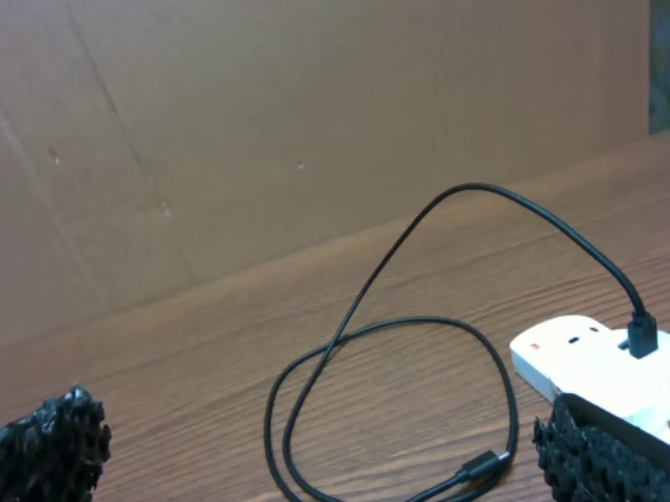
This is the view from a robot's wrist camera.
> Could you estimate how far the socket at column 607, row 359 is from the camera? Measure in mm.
248 millimeters
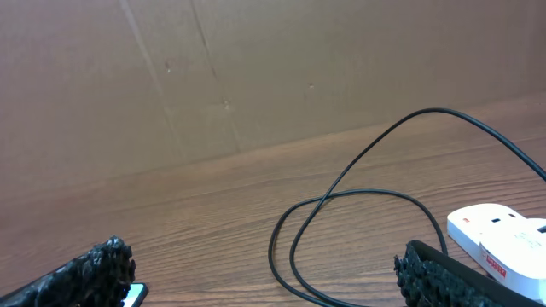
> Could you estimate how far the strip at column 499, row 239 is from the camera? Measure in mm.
229 millimeters
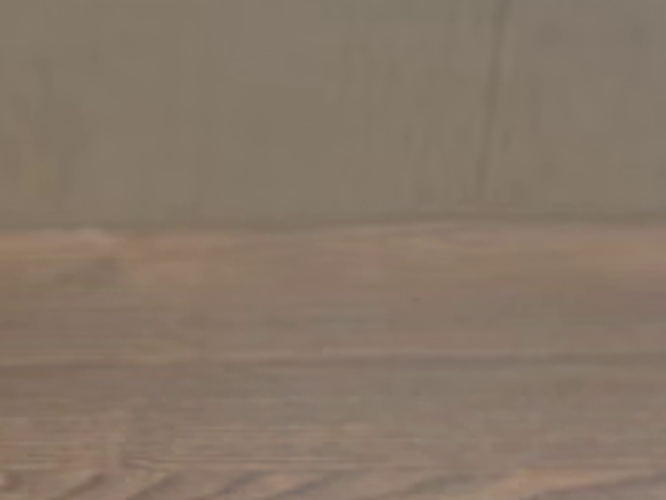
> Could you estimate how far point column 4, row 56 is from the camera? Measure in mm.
572 millimeters
